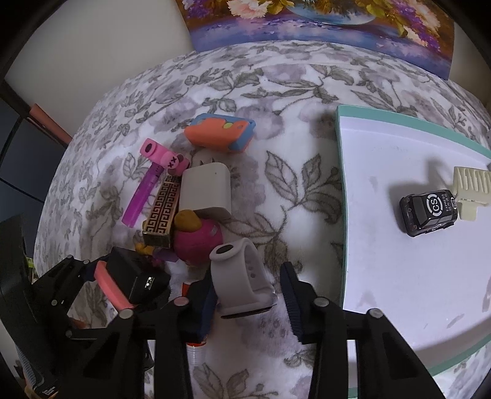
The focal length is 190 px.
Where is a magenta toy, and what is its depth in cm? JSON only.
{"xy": [193, 247], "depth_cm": 12.4}
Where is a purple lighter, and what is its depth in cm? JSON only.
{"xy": [154, 172], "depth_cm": 18.9}
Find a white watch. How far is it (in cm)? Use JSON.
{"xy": [244, 291], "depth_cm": 8.9}
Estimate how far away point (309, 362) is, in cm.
10.7
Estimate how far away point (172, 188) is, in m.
0.158
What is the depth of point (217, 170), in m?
0.149
